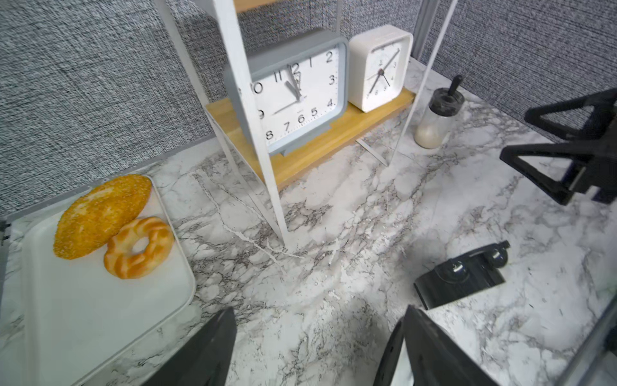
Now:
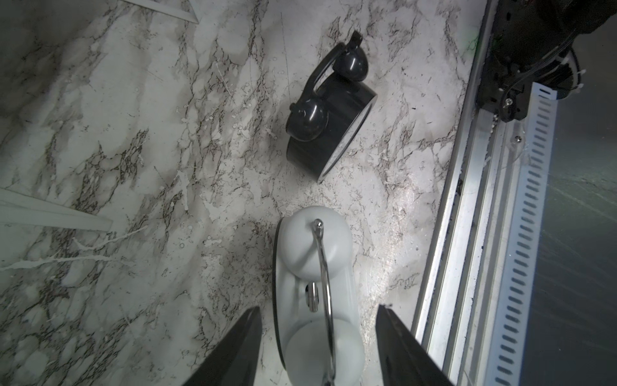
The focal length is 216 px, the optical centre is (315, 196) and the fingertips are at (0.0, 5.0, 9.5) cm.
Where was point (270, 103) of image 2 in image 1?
[411, 232]
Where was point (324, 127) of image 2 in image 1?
[461, 281]
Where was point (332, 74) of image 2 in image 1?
[480, 253]
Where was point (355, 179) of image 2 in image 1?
[456, 327]
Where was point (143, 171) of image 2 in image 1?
[318, 226]
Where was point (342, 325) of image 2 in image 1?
out of view
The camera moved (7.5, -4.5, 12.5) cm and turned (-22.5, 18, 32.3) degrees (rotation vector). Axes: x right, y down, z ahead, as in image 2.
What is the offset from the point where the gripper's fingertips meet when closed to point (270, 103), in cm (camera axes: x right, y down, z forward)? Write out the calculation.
In image 1: (411, 232)
Lens distortion: small
With the camera's turn undone = (411, 232) rotated by (22.5, -18, -32.3) degrees = (324, 113)
Shift in x = 324 - 270 = 54 px
Pixels from centre = 324 - 315 = 9 px
Depth = (focal length * move right - pixels from centre * move ahead) / shift = (216 * 7.5 - 9 * 12.5) / 54 = (1620 - 112.5) / 54 = 1507.5 / 54 = 27.9 cm
Right of the camera: about -5.9 cm
Down from the camera: about -11.3 cm
From the fingertips = (right, down, depth) - fingertips = (-5.9, -11.3, 27.9) - (0.0, 5.0, 9.5) = (-5.9, -16.3, 18.4) cm
Between the fingers? no
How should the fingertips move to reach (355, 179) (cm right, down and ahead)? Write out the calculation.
In image 1: (456, 327)
Lens distortion: small, but non-square pixels can throw off triangulation
Depth: about 27.6 cm
Right of the camera: about 5.2 cm
Down from the camera: about -1.9 cm
From the fingertips = (right, down, depth) - fingertips = (5.2, -1.9, 27.6) - (0.0, 5.0, 9.5) = (5.2, -6.9, 18.1) cm
Between the fingers? no
